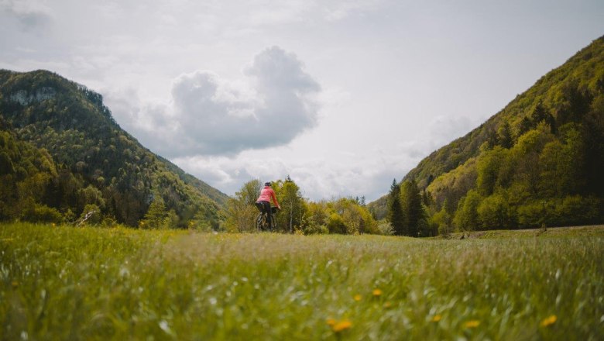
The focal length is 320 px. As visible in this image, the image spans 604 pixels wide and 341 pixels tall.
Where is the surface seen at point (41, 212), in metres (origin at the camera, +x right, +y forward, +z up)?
(-29.91, 36.19, -4.84)

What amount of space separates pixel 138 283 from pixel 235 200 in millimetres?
40570

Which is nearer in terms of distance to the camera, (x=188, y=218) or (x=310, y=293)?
(x=310, y=293)

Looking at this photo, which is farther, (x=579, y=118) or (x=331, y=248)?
(x=579, y=118)

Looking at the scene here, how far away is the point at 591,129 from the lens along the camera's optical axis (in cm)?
5053

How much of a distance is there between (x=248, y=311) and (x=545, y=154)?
233 ft

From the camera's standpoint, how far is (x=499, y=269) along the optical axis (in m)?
4.61

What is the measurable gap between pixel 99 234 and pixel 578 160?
68.3 meters

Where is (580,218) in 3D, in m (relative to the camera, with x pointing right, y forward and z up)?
(45.80, 51.88, -7.84)

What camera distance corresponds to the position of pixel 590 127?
5075cm

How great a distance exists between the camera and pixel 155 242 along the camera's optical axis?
6.29 meters

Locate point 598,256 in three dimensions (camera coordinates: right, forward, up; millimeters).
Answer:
(6008, 6395, -1736)

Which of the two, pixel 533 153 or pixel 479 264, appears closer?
pixel 479 264

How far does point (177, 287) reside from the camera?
3176mm

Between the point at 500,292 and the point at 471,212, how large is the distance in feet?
281

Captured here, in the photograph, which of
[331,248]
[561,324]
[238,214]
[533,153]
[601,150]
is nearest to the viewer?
[561,324]

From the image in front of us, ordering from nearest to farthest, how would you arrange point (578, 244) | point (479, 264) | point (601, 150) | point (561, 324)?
point (561, 324)
point (479, 264)
point (578, 244)
point (601, 150)

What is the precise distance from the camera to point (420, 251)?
775 centimetres

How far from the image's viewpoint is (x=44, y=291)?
2.96 m

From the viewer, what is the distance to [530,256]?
6.17 meters

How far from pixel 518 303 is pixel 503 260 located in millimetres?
2130

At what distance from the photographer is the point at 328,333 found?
225 centimetres

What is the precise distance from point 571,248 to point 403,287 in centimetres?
681
